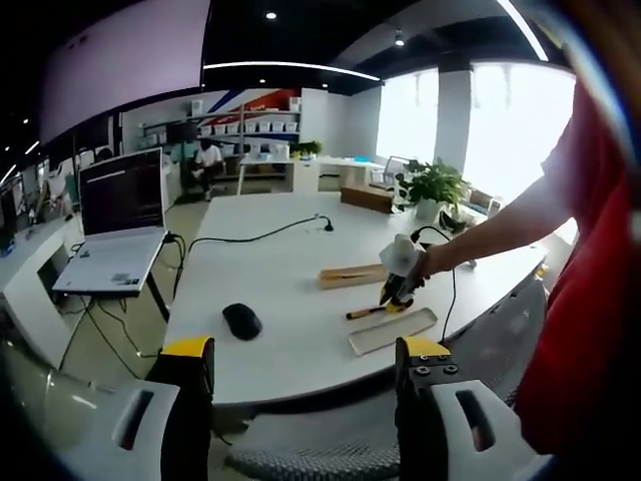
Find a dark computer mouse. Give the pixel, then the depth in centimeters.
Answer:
(241,320), 39.3 centimeters

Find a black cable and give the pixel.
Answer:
[250, 239]

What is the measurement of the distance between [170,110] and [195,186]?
3.026m

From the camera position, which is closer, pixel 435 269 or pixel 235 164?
pixel 435 269

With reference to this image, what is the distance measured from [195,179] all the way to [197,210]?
855mm

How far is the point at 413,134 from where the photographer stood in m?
3.240

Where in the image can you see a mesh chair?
[311, 456]

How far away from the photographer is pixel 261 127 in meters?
4.842

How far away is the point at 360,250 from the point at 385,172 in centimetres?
288.6

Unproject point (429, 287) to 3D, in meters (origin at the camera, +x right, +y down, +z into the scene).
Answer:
(0.351, 0.133, 0.563)

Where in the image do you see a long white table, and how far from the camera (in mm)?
(269, 271), 601 mm

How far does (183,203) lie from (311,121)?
12.673ft

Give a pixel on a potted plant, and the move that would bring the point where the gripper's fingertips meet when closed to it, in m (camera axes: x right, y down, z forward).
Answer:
(431, 185), offset (0.657, -0.367, 0.891)

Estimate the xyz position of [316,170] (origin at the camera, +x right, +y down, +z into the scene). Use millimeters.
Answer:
(61, -1124, 3177)

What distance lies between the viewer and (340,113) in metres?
5.161

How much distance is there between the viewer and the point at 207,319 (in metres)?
0.418

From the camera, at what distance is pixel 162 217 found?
0.494 meters

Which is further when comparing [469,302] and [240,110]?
[240,110]

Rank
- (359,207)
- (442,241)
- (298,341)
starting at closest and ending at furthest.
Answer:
(298,341), (442,241), (359,207)

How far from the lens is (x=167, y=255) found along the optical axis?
2075 millimetres

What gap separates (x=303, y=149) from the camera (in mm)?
3368

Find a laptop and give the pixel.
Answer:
(115,225)

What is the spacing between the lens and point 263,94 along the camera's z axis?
467.8 centimetres
